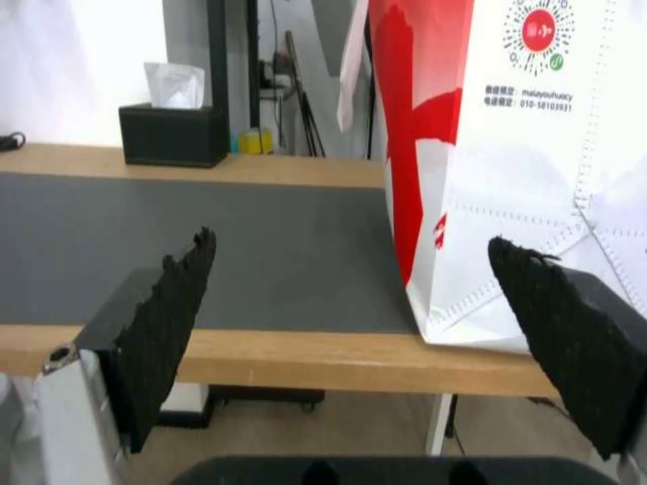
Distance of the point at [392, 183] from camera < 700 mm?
yes
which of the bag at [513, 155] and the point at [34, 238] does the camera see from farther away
The point at [34, 238] is further.
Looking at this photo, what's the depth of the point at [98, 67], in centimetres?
The point at [98, 67] sits about 82.1 cm away.
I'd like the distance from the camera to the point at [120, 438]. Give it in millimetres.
Close to 75 mm.
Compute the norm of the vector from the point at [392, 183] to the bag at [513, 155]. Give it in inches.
Estimated: 4.0 in.
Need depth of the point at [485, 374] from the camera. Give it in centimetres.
The depth is 25.6 cm.
